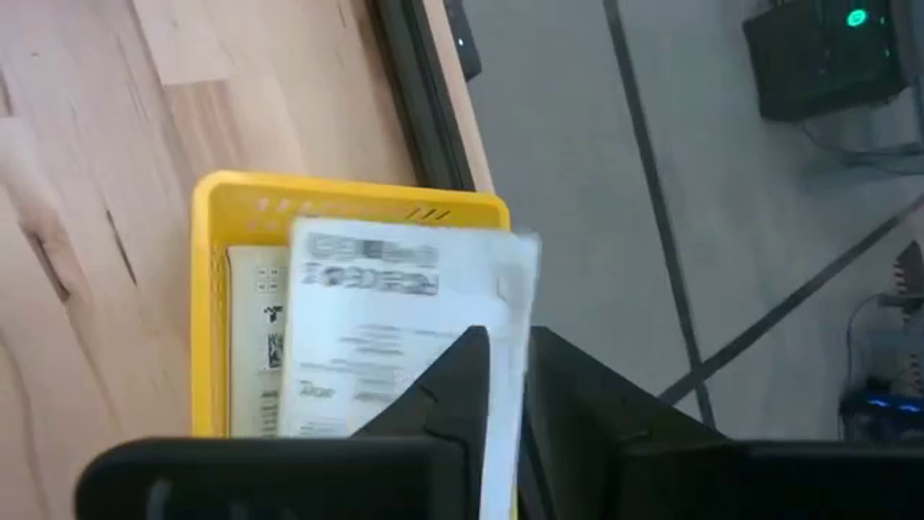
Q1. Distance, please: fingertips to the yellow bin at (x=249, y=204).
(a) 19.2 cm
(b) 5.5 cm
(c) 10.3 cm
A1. c

